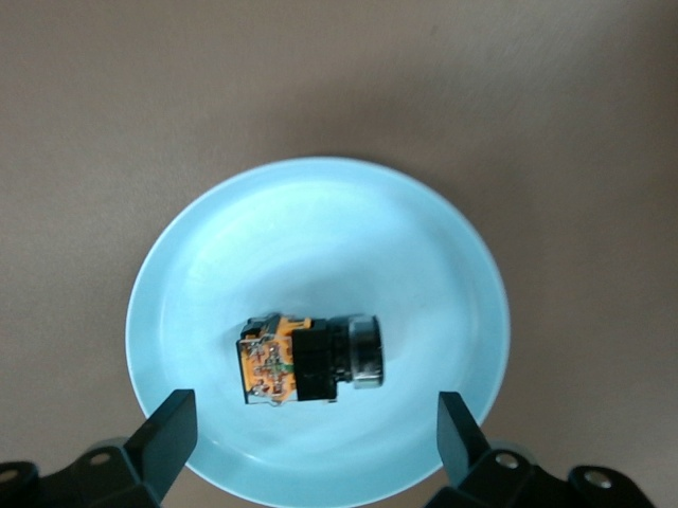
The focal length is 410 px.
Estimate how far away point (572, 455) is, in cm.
24.9
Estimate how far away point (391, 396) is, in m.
0.225
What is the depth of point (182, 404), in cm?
13.9
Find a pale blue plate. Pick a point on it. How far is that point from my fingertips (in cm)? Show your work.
Where the fingertips would meet: at (316, 413), depth ≈ 16.4 cm
Pale blue plate: at (323, 237), depth ≈ 20.1 cm
Forward = object depth - fingertip depth = 20.1 - 16.4 = 3.7 cm
Right of the fingertips ≈ 0.1 cm
Down from the fingertips ≈ -7.3 cm
Total distance = √(forward² + right² + down²) = √(3.7² + 0.1² + (-7.3)²) = 8.2 cm
